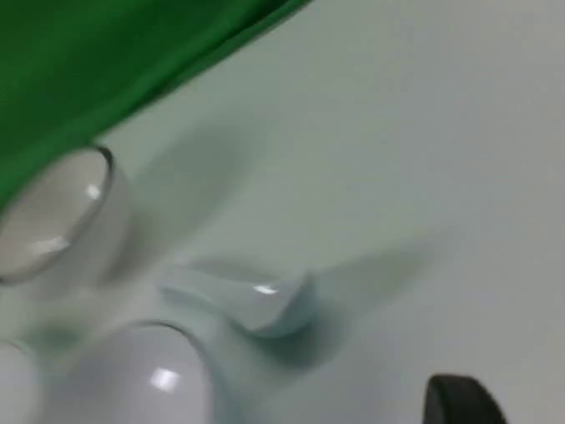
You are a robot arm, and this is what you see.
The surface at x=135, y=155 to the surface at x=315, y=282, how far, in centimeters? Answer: 27.5 cm.
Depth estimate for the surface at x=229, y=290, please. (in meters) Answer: 0.390 m.
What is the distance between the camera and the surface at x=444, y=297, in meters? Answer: 0.324 m.
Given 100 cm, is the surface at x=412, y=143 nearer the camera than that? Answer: Yep.
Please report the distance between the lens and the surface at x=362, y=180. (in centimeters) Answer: 41.2 cm.
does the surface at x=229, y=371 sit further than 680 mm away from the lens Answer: Nope.
